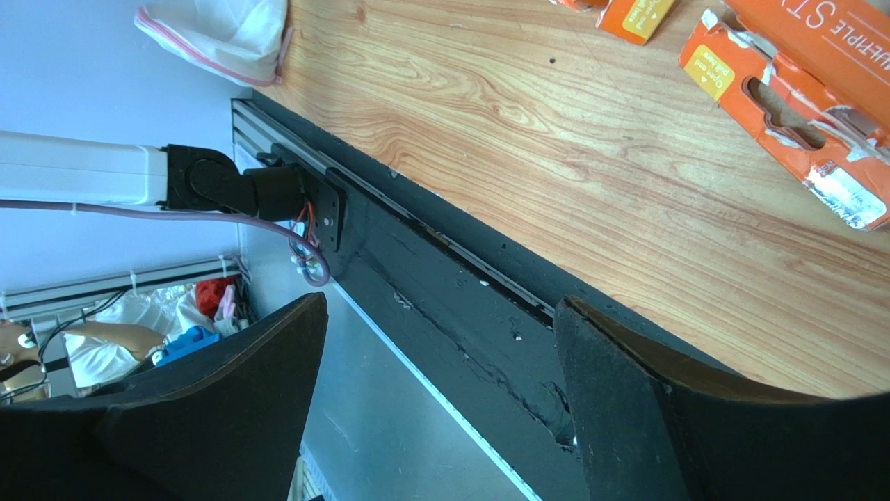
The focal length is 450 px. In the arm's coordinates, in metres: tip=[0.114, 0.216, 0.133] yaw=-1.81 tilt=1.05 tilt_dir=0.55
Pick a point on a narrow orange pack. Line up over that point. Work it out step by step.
Narrow orange pack: pixel (802, 60)
Going straight down, the gripper lands at: (634, 246)
Gap right in the picture ≈ 0.063 m
Gap up in the picture ≈ 0.076 m
Picture right, in the arm's axes = (cos(yaw), sin(yaw)) = (cos(-1.81), sin(-1.81)) = (-0.237, -0.972)
Picture up, in the arm's axes = (-sin(yaw), cos(yaw)) = (0.972, -0.237)
Move = gap right × picture right + gap up × picture up = 0.063 × (-0.237, -0.972) + 0.076 × (0.972, -0.237) = (0.059, -0.079) m
Target = tip + move = (0.114, 0.216) + (0.059, -0.079) = (0.173, 0.137) m
Distance to move = √(0.059² + (-0.079)²) = 0.099 m
Already lined up (within 0.02 m)? 0.099 ≥ 0.02, so no
